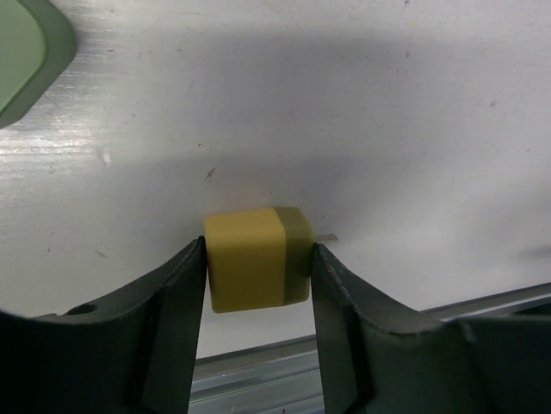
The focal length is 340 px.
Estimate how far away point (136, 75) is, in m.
0.12
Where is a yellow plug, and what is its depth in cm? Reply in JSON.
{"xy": [253, 259], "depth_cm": 13.7}
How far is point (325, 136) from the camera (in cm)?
15.1
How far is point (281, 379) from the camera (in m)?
0.22
